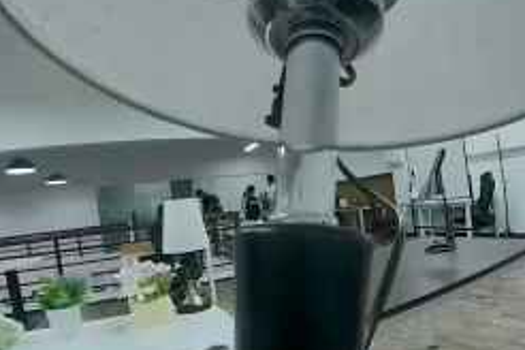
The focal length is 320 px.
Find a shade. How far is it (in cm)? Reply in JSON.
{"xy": [184, 229], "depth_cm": 98.1}
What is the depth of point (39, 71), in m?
3.274
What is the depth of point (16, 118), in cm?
316.6
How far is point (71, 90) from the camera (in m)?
3.493
